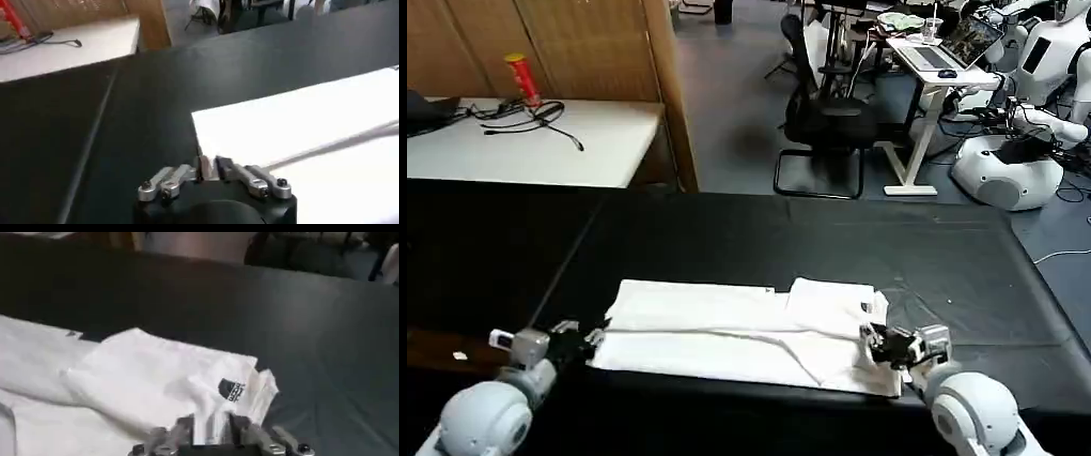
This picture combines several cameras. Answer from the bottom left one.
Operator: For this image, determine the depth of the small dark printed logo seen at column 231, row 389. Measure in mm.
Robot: 260mm
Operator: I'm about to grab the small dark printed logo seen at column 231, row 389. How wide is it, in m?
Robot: 0.024m
